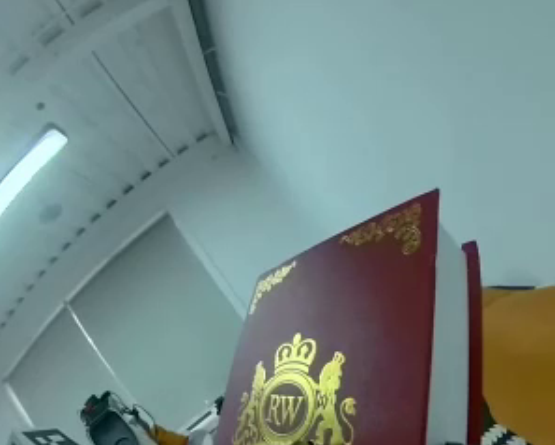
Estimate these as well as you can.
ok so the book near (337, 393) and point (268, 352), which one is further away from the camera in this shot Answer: point (268, 352)
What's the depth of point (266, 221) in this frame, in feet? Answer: 10.4 feet
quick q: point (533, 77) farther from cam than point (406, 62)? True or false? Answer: false
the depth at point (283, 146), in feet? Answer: 6.3 feet
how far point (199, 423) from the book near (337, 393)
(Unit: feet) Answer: 12.1 feet
